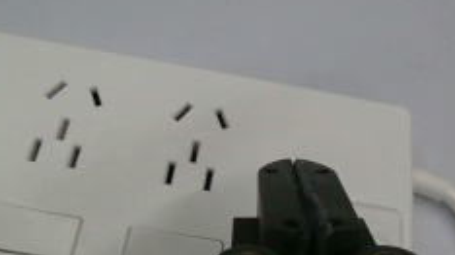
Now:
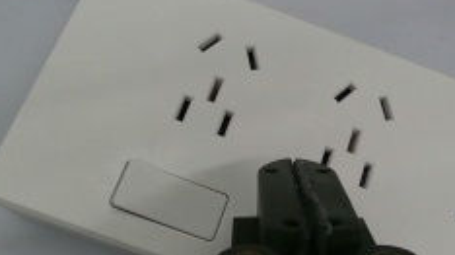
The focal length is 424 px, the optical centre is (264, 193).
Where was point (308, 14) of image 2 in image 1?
[61, 34]
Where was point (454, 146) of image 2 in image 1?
[162, 119]
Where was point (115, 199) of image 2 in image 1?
out of view
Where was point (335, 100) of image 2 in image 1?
[46, 97]
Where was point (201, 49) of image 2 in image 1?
out of view
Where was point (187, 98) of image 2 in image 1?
out of view
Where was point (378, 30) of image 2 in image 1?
[129, 37]
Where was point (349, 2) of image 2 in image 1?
[100, 18]
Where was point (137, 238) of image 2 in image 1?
out of view
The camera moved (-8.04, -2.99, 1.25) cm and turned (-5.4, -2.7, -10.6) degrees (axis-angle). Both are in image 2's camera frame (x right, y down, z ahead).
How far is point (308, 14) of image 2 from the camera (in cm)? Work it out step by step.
Match in image 1: (61, 34)
Lens distortion: small
With the camera's turn undone = (61, 34) rotated by (5.4, 2.7, 10.6) degrees = (113, -44)
Parallax in x = 113 − 308 = -195 px
Pixels from centre = 113 − 264 = -151 px
Depth = (focal length × move right − pixels from centre × move ahead) ÷ parallax = (424 × (-8.04) − (-151) × 1.25) ÷ (-195) = (-3408.96 − (-188.75)) ÷ (-195) = -3220.21 ÷ (-195) = 16.5 cm
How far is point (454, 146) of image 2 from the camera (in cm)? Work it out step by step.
Match in image 1: (162, 119)
Lens distortion: small
With the camera's turn undone = (162, 119) rotated by (5.4, 2.7, 10.6) degrees = (200, 62)
Parallax in x = 200 − 454 = -254 px
Pixels from centre = 200 − 264 = -64 px
Depth = (focal length × move right − pixels from centre × move ahead) ÷ parallax = (424 × (-8.04) − (-64) × 1.25) ÷ (-254) = (-3408.96 − (-80)) ÷ (-254) = -3328.96 ÷ (-254) = 13.1 cm
